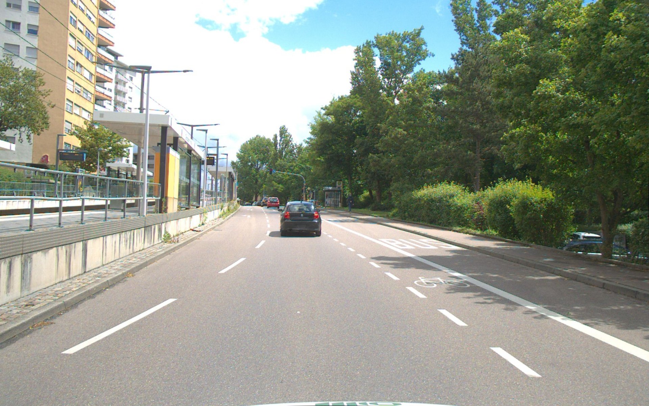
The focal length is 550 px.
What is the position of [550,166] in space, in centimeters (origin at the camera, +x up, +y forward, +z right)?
(97, 1657, 669)

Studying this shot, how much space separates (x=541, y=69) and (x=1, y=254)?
12.3 meters

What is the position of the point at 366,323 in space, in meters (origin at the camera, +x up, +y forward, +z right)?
(-1.49, 6.90, 0.46)

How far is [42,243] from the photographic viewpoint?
26.2 ft

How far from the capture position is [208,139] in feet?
97.4

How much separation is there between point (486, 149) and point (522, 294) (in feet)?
105

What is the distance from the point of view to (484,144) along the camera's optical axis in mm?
36604

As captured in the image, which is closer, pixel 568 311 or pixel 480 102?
pixel 568 311

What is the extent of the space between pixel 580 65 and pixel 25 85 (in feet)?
238

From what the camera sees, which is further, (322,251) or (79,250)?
(322,251)

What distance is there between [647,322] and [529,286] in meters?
3.00

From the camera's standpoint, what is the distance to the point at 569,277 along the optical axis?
11.3 metres

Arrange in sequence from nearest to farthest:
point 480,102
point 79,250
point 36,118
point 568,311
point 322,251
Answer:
point 568,311, point 79,250, point 322,251, point 480,102, point 36,118

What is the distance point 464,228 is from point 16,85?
64.5 metres

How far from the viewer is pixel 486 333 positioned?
6.48 meters

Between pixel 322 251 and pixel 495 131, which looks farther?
pixel 495 131

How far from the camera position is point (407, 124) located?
3891cm

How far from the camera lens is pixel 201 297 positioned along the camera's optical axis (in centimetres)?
857

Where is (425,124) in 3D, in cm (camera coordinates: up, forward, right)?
(535, 4064, 713)

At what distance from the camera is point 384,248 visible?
17.6m

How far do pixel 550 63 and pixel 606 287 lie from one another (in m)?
6.21

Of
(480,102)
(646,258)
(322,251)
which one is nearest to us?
(646,258)

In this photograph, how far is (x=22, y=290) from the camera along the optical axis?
743 centimetres
